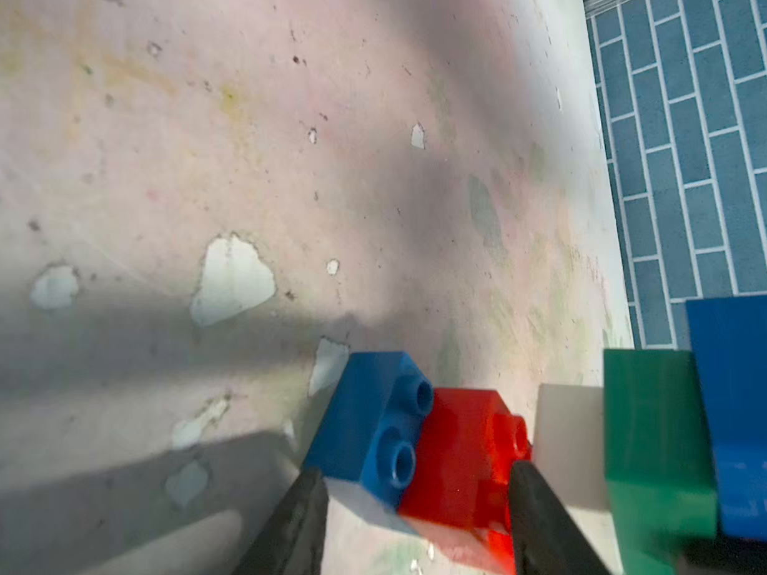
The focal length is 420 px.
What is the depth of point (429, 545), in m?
0.13
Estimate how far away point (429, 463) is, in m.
0.10
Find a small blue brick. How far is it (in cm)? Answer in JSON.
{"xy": [368, 434], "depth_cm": 9.3}
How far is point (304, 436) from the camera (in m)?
0.10
